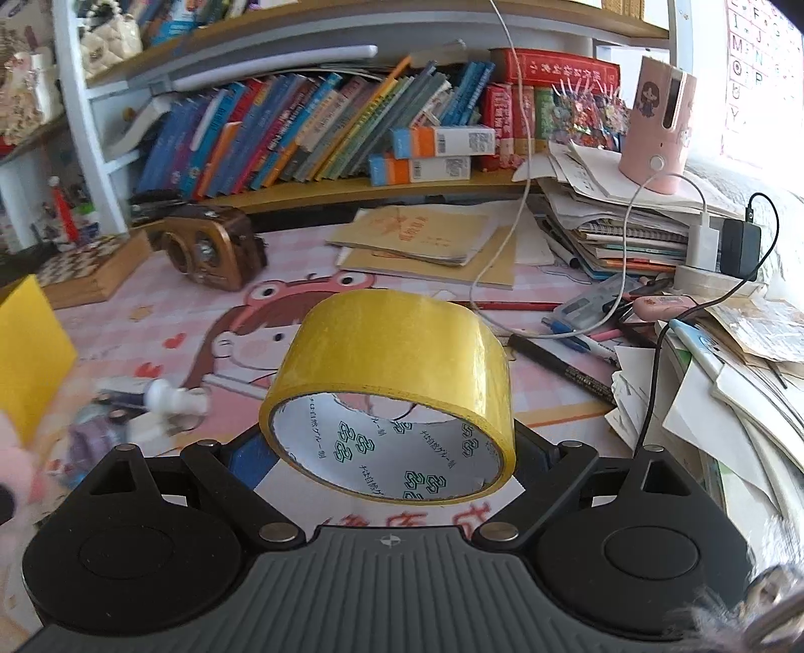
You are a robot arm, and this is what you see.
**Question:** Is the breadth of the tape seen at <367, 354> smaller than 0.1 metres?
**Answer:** Yep

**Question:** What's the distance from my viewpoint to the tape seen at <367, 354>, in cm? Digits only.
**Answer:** 9.5

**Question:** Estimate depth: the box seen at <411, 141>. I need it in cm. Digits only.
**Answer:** 46.9

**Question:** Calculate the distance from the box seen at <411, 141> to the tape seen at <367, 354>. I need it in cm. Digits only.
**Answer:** 46.2

